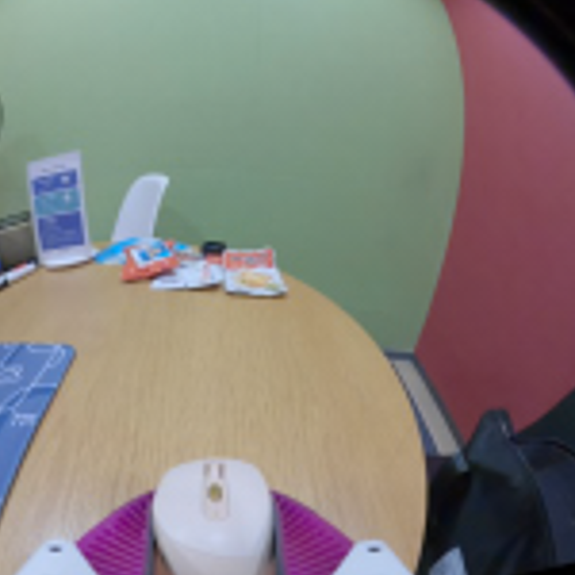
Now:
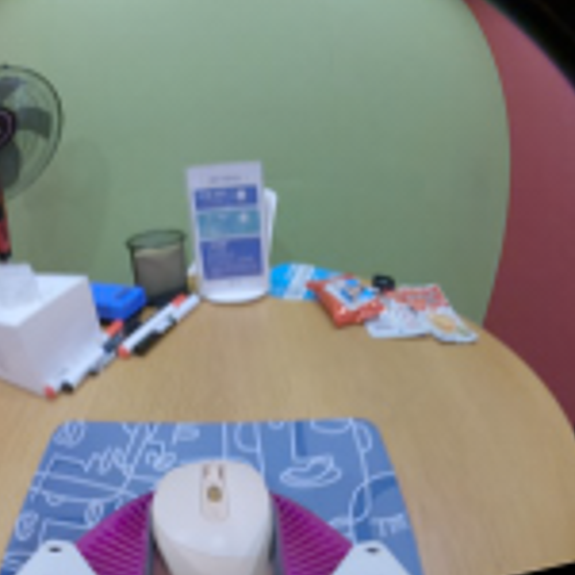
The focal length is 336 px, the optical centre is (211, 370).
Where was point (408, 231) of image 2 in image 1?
[334, 218]
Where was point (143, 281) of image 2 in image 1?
[1, 253]
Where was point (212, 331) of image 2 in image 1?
[29, 288]
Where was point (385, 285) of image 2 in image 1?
[213, 250]
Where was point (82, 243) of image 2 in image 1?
hidden
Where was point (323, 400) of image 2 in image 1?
[57, 332]
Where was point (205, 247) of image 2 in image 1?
[40, 223]
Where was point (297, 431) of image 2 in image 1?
[16, 351]
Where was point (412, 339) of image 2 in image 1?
[194, 289]
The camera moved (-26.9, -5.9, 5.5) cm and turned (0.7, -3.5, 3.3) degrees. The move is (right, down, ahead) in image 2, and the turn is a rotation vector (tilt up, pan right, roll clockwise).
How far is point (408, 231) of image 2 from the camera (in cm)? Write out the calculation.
Same point in image 1: (334, 218)
Lens distortion: too large to triangulate
Depth: about 109.9 cm
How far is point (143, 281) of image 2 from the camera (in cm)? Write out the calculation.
Same point in image 1: (1, 253)
Lens distortion: too large to triangulate
Depth: about 46.9 cm
